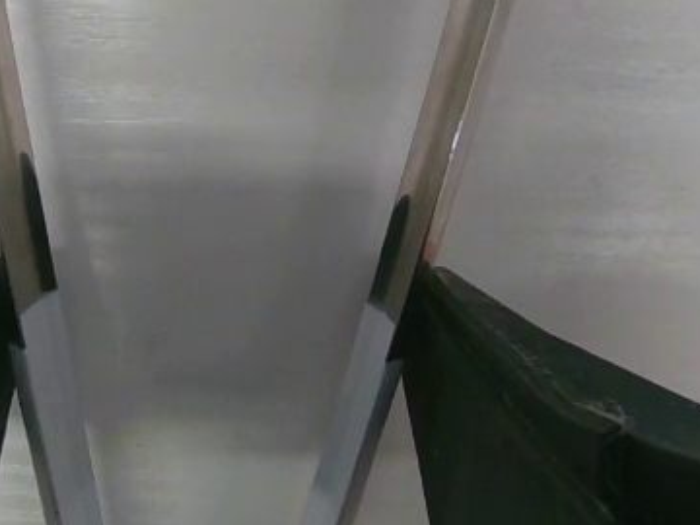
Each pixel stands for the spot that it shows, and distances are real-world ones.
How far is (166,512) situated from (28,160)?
0.240 ft

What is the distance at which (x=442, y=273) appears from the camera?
5.47 inches

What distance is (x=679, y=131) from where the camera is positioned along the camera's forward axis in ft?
0.498

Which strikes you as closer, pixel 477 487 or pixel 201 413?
pixel 477 487

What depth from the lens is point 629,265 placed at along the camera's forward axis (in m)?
0.159

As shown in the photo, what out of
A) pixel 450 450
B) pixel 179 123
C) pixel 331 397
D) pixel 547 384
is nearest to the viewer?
pixel 547 384

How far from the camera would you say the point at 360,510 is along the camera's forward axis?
0.553 ft

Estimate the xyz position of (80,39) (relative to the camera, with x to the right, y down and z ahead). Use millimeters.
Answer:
(-44, -37, 131)

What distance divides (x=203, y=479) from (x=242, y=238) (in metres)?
0.049

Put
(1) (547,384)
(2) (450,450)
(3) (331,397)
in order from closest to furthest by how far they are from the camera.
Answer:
(1) (547,384) → (2) (450,450) → (3) (331,397)

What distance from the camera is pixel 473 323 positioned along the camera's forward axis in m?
0.116

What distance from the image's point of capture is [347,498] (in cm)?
16.7

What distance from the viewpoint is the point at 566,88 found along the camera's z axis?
14.6 cm

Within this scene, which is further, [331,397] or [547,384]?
[331,397]

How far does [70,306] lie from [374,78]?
0.067 metres

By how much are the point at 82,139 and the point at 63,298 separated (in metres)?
0.029

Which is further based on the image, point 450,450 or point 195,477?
point 195,477

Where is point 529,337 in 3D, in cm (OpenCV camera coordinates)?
(2.3, 0.9, 11.4)

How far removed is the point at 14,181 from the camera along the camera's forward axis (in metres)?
0.138

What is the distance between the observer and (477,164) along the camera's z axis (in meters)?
0.149

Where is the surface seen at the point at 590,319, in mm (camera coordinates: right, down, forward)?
(43, 10, 162)

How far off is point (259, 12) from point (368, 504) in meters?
0.095

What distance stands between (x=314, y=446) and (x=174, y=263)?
0.045 m
